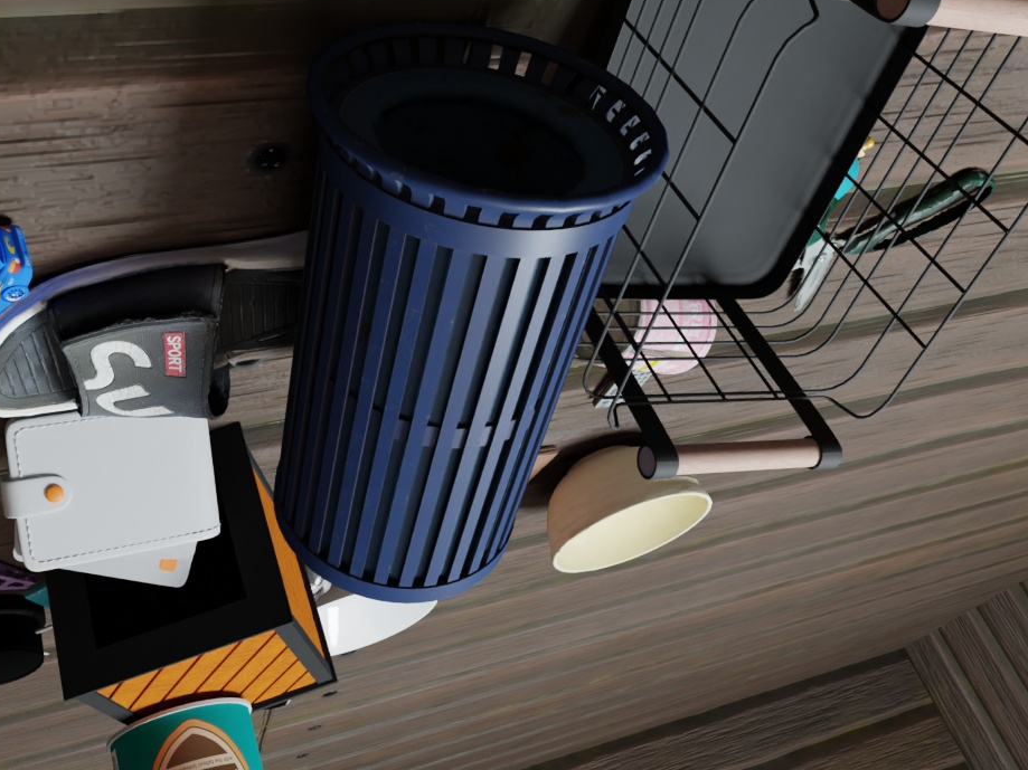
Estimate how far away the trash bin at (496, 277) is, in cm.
47.1
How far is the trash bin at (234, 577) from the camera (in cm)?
70.9
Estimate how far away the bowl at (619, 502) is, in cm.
92.6
